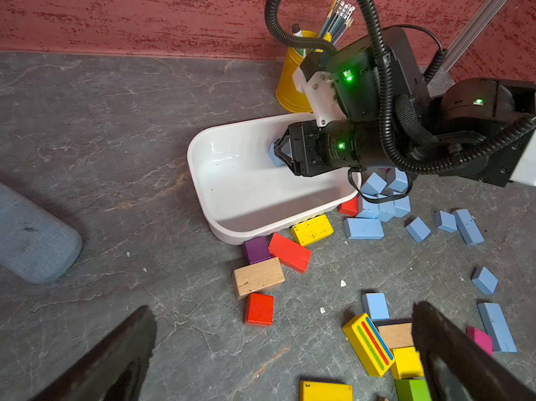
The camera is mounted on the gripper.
Would the hand remain short of the red block seen at (291, 252) following a 46 cm forward move along its axis? Yes or no? Answer: No.
Would the hand remain short of the wooden block seen at (260, 276) following a 8.8 cm forward move along its axis? Yes or no? Answer: Yes.
The gripper needs to line up with the red block seen at (291, 252); what side-to-side move does that take? A rough figure will do. Use a full sentence. Answer: Seen from the wrist camera, the red block seen at (291, 252) is offset from the fingertips by 1 cm right.
Which direction, left or right, aligns the end effector with the wooden block seen at (260, 276)? Use a full sentence. Answer: To reach the wooden block seen at (260, 276), the hand has to go left.
